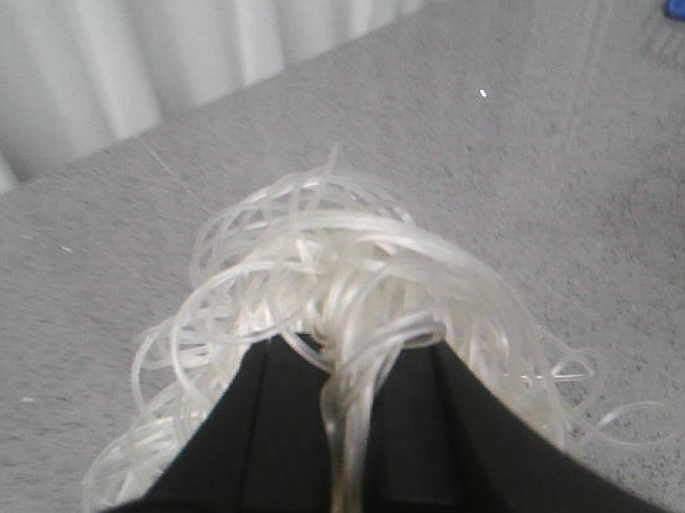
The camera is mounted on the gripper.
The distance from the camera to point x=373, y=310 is 0.109m.
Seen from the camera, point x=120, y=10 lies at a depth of 0.466m.
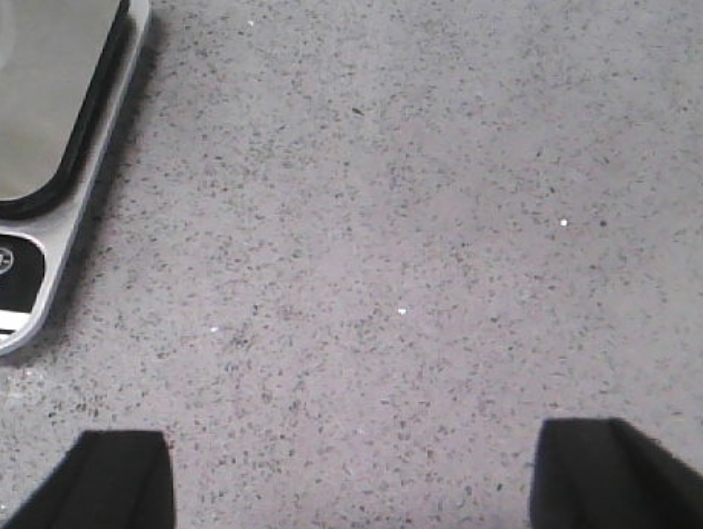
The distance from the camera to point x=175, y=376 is 0.293m.
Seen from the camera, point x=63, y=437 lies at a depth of 0.277m.
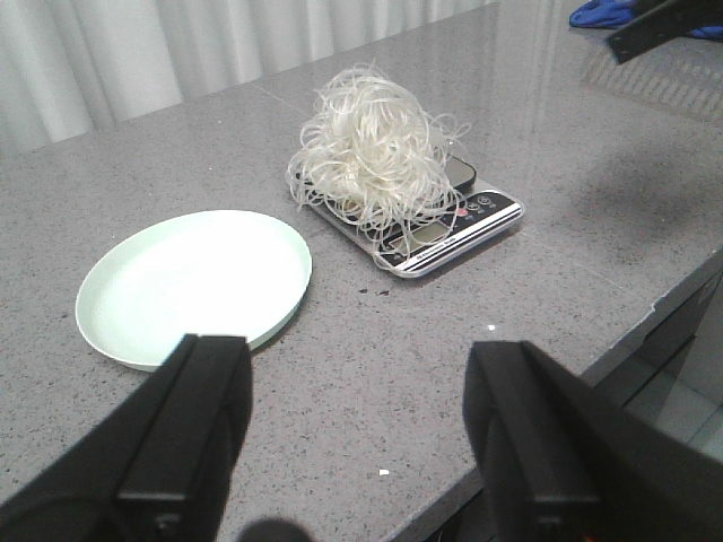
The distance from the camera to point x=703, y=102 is 0.684m.
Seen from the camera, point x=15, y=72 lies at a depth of 0.661m.
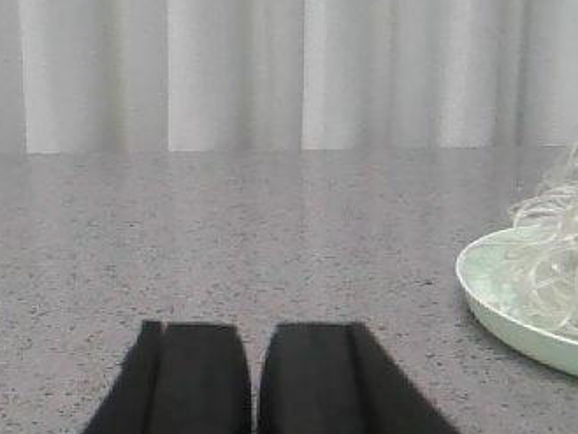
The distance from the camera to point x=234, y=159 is 0.777m.
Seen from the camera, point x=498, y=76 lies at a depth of 0.812m.
